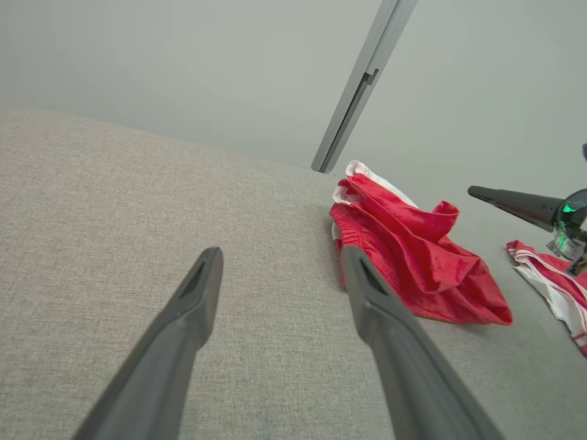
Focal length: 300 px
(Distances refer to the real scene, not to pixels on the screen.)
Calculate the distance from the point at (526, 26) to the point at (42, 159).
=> about 0.912 m
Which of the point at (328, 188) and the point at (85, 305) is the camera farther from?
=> the point at (328, 188)
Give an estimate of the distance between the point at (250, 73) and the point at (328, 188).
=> about 0.343 m
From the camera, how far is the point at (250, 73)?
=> about 0.614 m
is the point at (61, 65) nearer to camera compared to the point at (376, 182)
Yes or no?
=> no
